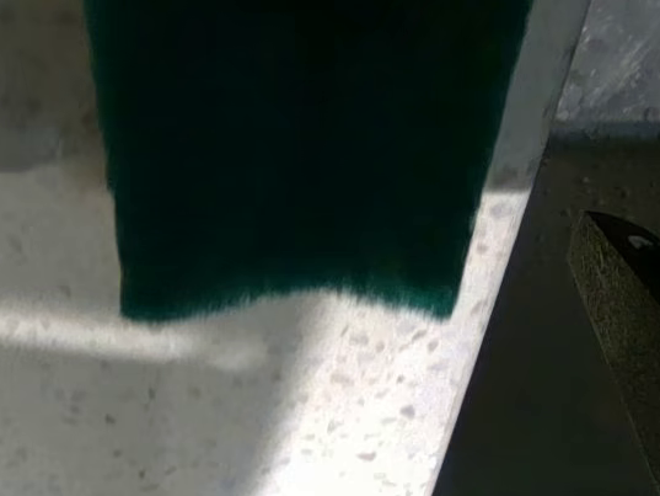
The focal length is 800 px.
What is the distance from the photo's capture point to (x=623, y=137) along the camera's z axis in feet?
1.272

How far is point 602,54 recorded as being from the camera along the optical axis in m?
0.376

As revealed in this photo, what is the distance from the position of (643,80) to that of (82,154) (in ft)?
1.030

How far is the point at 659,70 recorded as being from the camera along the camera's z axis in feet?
1.253

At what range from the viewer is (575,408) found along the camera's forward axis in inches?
11.21

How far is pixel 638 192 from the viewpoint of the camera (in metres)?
0.368

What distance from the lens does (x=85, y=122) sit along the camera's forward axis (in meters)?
0.129

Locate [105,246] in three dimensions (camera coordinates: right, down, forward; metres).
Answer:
(-0.043, 0.000, 0.147)

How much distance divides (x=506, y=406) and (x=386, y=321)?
0.129 metres

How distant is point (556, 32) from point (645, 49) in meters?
0.274

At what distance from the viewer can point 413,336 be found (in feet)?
0.561

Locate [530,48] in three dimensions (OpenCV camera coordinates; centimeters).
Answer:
(3.0, -3.0, 12.9)

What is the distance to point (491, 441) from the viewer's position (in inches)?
10.65

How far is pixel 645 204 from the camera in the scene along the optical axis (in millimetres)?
364

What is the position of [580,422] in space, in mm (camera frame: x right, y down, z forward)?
(83, 59, 282)
